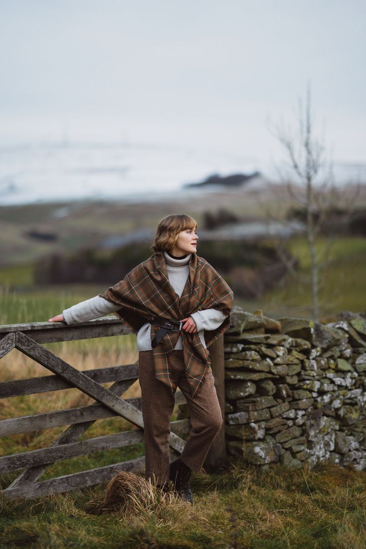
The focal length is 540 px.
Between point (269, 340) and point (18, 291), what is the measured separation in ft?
15.7

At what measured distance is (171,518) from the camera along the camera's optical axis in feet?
10.6

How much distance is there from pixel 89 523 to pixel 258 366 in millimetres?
2033

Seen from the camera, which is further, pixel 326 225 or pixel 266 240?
pixel 266 240

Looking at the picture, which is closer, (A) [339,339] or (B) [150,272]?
(B) [150,272]

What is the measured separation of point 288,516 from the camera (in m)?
3.80

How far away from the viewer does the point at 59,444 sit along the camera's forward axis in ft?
13.1

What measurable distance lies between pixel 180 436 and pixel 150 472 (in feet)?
4.70

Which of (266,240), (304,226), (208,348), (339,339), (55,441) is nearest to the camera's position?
(55,441)

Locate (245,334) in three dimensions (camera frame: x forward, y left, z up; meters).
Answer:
(4.84, -0.56, -0.54)

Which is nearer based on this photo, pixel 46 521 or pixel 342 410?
pixel 46 521

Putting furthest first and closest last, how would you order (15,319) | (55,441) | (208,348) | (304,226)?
(304,226), (15,319), (208,348), (55,441)

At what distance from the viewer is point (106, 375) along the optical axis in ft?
13.6

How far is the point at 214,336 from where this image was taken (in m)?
3.83

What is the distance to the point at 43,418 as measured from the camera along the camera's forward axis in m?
3.78

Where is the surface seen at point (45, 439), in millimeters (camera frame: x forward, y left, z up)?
(5531, 1420, -1708)

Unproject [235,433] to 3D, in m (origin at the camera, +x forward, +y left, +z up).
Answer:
(4.77, -0.47, -1.42)

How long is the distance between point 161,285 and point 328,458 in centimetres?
299

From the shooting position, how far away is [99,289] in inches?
697

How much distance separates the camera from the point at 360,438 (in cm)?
578

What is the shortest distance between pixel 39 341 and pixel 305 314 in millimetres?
11673

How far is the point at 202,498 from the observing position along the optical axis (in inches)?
156

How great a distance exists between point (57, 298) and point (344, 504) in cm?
612
